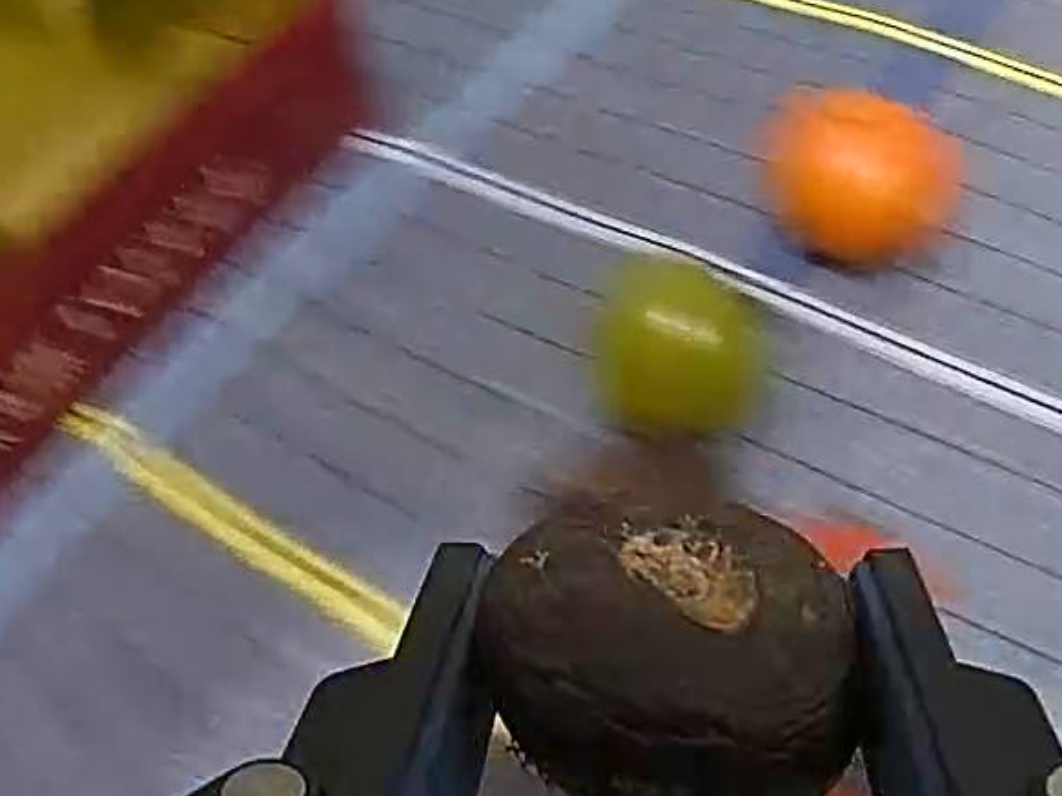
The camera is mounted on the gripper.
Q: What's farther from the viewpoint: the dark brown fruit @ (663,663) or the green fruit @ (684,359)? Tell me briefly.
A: The green fruit.
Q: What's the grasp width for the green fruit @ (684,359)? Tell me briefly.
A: About 3.2 cm.
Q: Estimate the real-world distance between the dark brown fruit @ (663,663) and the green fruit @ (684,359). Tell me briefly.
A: Close to 11.0 cm.
